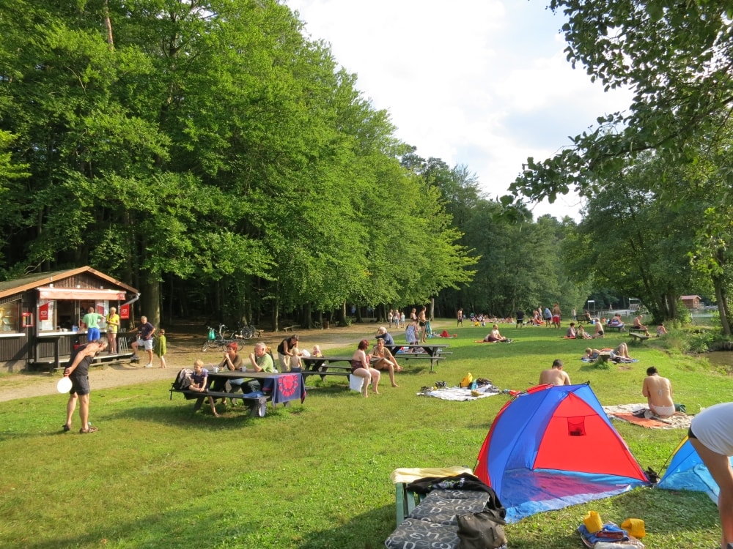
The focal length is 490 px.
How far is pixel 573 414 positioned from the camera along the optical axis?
6.02m

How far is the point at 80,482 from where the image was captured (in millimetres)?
6078

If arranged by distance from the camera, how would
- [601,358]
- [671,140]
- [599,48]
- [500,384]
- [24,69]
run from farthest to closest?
[24,69] > [601,358] > [500,384] > [599,48] > [671,140]

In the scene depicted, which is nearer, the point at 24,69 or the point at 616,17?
the point at 616,17

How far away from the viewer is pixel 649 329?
1291 inches

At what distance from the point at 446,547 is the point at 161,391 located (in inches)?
404

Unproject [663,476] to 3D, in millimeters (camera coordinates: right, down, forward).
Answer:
(3313, 2259, 5430)

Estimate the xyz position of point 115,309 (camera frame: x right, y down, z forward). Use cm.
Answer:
(-900, 125, 1747)

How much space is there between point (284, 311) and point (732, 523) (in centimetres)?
3267

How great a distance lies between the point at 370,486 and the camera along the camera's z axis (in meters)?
5.63

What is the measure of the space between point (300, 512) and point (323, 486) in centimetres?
70

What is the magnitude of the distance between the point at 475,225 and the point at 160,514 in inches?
2160

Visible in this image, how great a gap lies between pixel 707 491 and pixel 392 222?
30532 mm

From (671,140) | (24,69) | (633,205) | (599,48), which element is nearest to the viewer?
(671,140)

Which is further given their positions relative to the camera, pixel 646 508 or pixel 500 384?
pixel 500 384

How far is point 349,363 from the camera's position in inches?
634

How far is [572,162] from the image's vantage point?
4.29 meters

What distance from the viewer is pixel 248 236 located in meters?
23.9

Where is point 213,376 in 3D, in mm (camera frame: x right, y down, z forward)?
(-3135, 2097, 9992)

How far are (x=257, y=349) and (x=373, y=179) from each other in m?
22.9

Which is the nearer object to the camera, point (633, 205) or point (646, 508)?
point (646, 508)

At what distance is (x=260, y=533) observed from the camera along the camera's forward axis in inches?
181

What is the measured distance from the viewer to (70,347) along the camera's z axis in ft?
54.2
